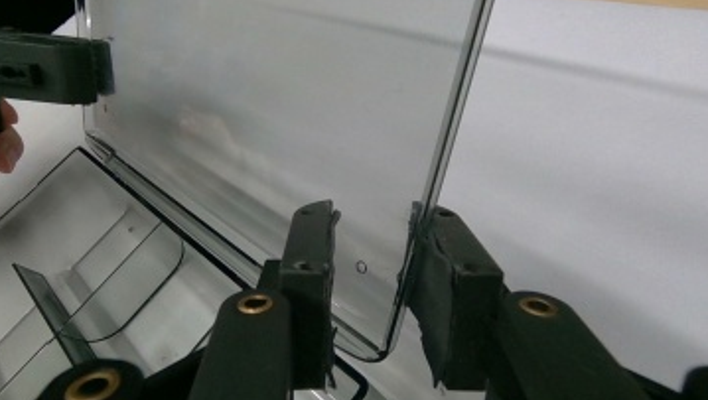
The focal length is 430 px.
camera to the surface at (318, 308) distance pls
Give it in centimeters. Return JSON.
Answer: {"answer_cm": 7}
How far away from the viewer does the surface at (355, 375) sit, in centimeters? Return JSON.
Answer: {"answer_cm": 10}
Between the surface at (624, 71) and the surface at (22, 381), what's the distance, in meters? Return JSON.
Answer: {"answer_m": 0.29}
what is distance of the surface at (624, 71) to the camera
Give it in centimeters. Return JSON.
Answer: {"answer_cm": 18}
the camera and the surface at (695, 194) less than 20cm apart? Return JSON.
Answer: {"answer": true}
